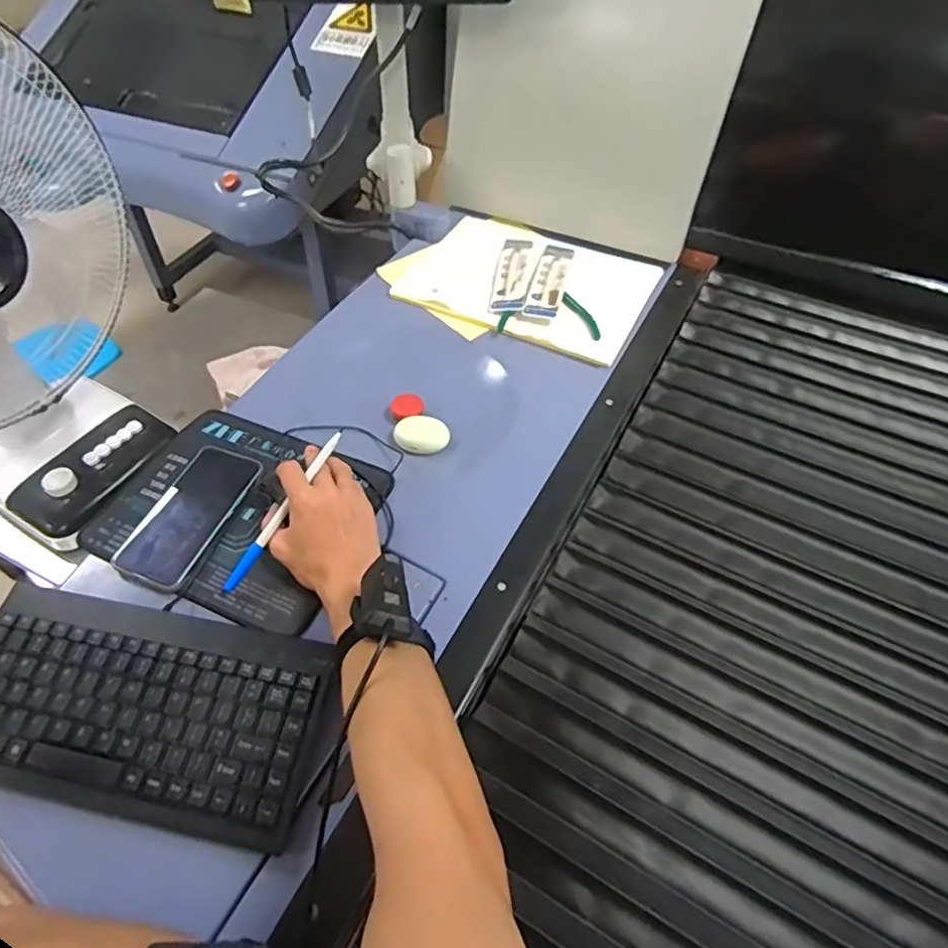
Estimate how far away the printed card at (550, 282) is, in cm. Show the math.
Edges: (559, 245), (538, 319)
Physical size parallel to the image plane ~ 10.5 cm
Apparent size = sqrt((559 - 538)**2 + (319 - 245)**2) = 77 px
Focal length ~ 590 px
Depth = focal length * physical size / apparent size = 590 * 10.5 / 77 = 80.5 cm
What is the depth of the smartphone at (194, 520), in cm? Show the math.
Edges: (232, 453), (139, 582)
Physical size parallel to the image plane ~ 15.7 cm
Apparent size = sqrt((232 - 139)**2 + (582 - 453)**2) = 159 px
Depth = focal length * physical size / apparent size = 590 * 15.7 / 159 = 58.3 cm
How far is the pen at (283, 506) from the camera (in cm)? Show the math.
Edges: (341, 433), (223, 593)
Physical size parallel to the image plane ~ 18.2 cm
Apparent size = sqrt((341 - 223)**2 + (593 - 433)**2) = 199 px
Depth = focal length * physical size / apparent size = 590 * 18.2 / 199 = 54.0 cm
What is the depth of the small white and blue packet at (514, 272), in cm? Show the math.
Edges: (519, 239), (504, 313)
Physical size parallel to the image plane ~ 10.5 cm
Apparent size = sqrt((519 - 504)**2 + (313 - 239)**2) = 76 px
Depth = focal length * physical size / apparent size = 590 * 10.5 / 76 = 81.5 cm
